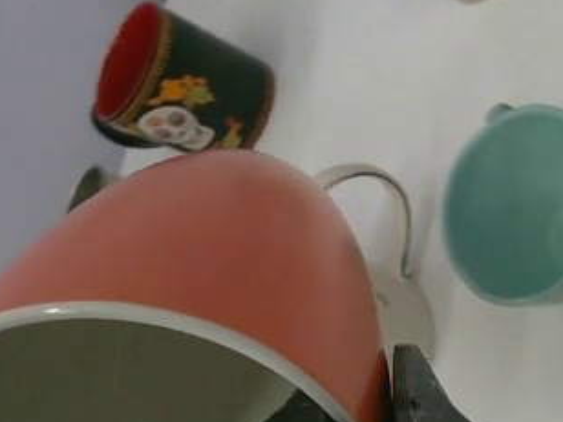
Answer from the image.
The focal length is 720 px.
### Roughly how far is the point at (150, 287) from the point at (134, 384) in the actual scene? Roughly is fine.
77mm

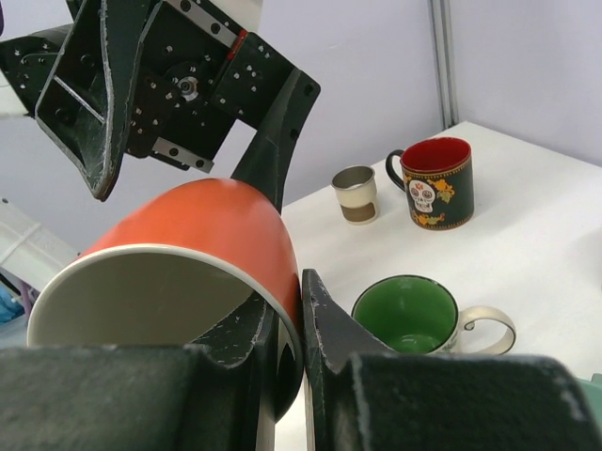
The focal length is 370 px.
### Roughly how far is the point at (362, 308) from the point at (308, 132) in the actual scene? Roughly is fine.
510mm

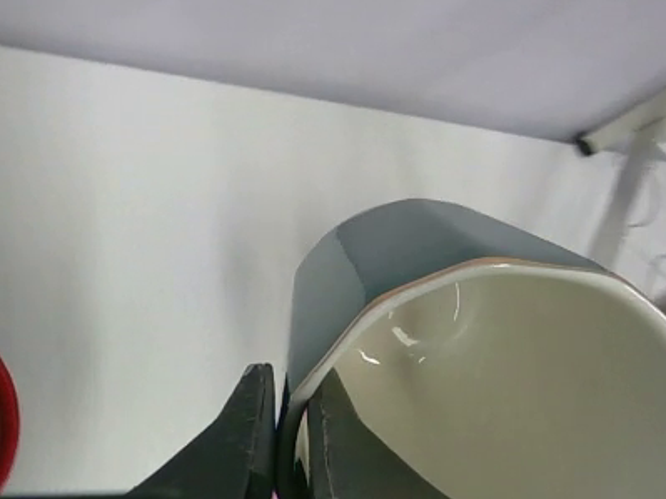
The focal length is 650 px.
### Roughly how far is the point at (519, 184) from the point at (156, 75) in the actual scene? Roughly is fine.
315mm

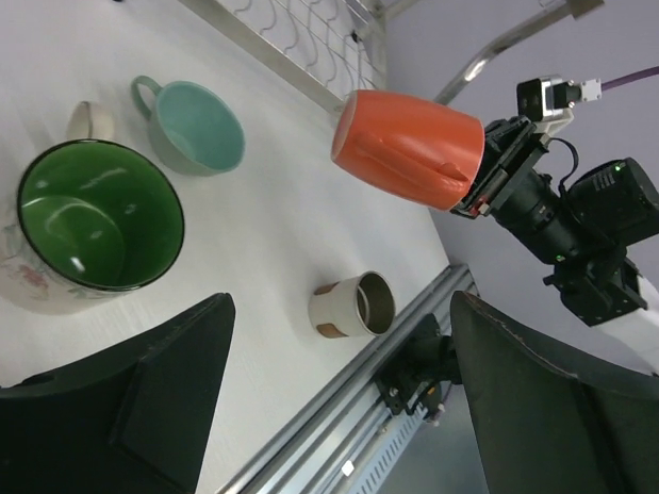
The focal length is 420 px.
### Roughly how far is the point at (540, 231) from the point at (412, 240) in the actual scene? Roughly is fine.
364mm

